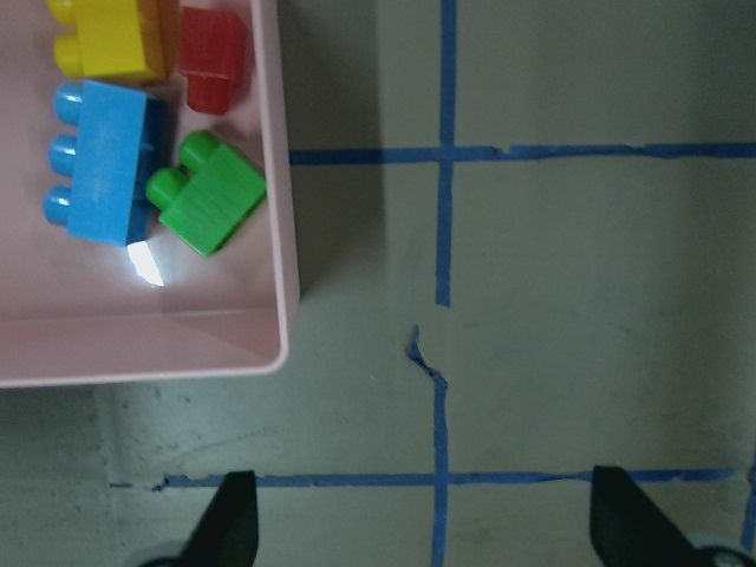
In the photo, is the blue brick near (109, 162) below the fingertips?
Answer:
no
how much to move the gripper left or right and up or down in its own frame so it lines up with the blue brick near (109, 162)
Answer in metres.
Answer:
0.176 metres to the left / 0.113 metres up
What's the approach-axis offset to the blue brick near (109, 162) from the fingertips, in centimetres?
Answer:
17.9 centimetres
